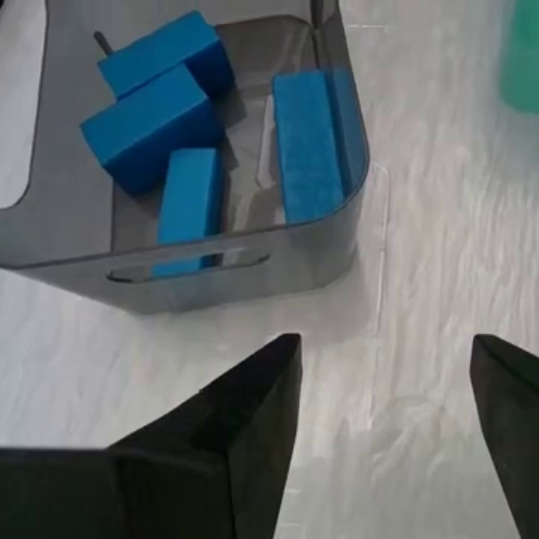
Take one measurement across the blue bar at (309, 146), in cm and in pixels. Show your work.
Actual size ≈ 2.8 cm
Endpoints: (278, 150), (336, 143)
Apparent size = √((336 − 278)² + (150 − 143)²) = 58 px
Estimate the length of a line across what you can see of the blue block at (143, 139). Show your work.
Actual size ≈ 5.9 cm
Endpoints: (102, 166), (207, 100)
Apparent size = √((207 − 102)² + (166 − 100)²) = 124 px
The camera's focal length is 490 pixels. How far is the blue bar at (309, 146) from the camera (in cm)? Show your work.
Distance from the camera = focal length × actual size / apparent size = 490 × 2.8 / 58 = 23.7 cm
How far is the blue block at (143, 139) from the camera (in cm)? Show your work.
Distance from the camera = focal length × actual size / apparent size = 490 × 5.9 / 124 = 23.3 cm
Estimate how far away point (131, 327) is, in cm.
23.3
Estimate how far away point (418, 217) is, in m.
0.24
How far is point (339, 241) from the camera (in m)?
0.18
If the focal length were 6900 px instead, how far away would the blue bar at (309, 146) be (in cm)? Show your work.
Distance from the camera = focal length × actual size / apparent size = 6900 × 2.8 / 58 = 333.1 cm
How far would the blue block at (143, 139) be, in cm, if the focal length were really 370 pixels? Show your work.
Distance from the camera = focal length × actual size / apparent size = 370 × 5.9 / 124 = 17.6 cm
